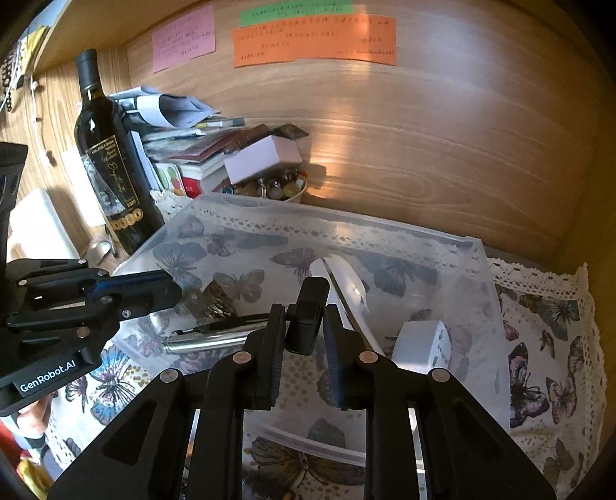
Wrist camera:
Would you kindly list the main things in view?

In view are black gripper parts, a clear plastic bin with several items in it, a dark bottle, a stack of papers and books, sticky notes, a wooden panel and a butterfly-patterned cloth.

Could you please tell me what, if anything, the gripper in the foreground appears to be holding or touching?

The gripper in the foreground appears to have a small black object between its jaws.

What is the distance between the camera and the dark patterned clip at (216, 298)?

0.186 metres

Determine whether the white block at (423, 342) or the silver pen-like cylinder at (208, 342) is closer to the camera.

the white block

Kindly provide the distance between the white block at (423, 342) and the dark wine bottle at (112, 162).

0.331 metres

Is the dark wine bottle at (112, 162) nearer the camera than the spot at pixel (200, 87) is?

yep

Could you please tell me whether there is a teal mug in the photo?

No, there is no teal mug to be seen in the photo.

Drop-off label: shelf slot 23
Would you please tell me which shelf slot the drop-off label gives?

The drop-off label gives shelf slot 23.

